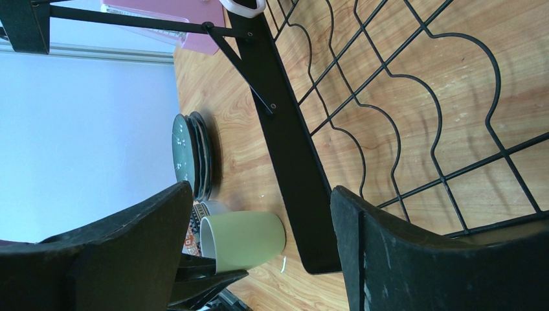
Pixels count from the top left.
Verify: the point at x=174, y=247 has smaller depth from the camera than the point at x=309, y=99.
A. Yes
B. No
A. Yes
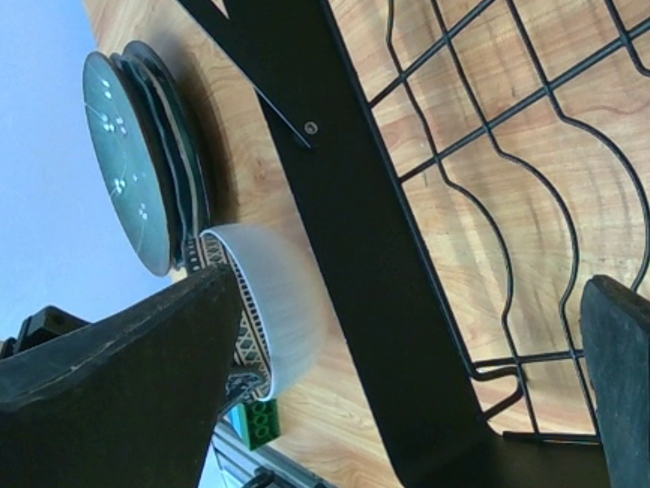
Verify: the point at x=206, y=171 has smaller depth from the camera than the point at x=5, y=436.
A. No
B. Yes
A. No
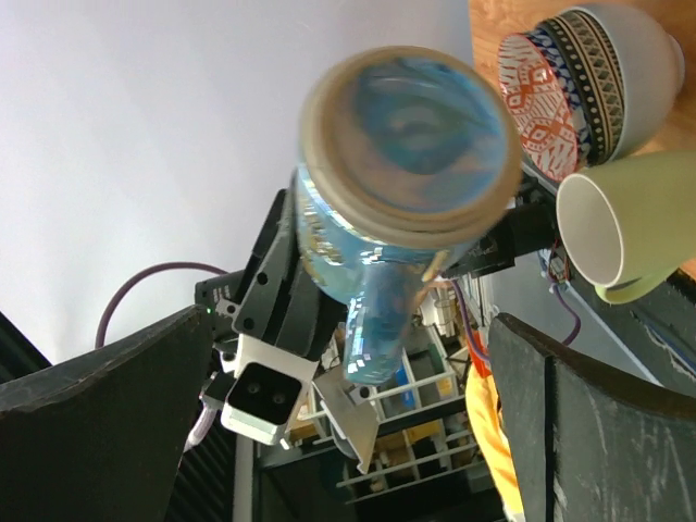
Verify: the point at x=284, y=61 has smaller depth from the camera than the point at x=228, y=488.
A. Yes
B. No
A. Yes
